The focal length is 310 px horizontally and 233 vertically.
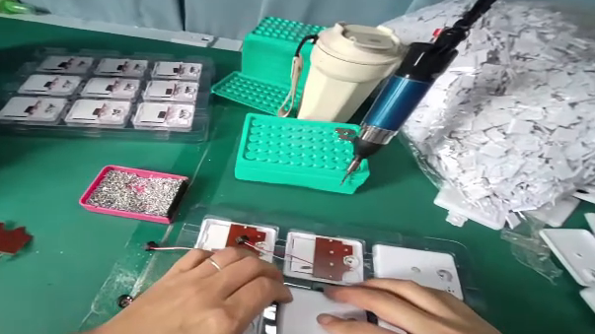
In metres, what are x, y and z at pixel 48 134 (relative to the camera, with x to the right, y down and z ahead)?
(-0.287, -0.052, 0.310)

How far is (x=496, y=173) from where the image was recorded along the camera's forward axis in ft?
1.219

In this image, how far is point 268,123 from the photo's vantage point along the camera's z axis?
35.5 cm

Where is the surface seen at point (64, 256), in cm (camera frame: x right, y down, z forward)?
(-20.7, 10.7, 24.0)

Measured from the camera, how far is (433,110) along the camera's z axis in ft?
1.255

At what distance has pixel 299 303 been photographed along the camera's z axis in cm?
25.3

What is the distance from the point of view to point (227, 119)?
0.405 meters

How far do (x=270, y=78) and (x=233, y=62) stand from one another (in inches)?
3.13

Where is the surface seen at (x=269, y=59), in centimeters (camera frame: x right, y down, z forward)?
(-4.5, -20.9, 45.7)

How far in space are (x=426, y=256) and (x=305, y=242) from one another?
108 millimetres

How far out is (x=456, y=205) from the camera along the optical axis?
1.256ft

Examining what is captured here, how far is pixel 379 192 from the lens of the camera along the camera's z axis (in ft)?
1.243

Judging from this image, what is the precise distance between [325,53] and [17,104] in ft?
1.223

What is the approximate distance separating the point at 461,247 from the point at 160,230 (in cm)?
28.7

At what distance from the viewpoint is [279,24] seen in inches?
18.01

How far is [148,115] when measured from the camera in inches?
13.98

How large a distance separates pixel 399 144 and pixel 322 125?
0.380 feet

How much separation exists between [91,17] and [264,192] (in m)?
0.581
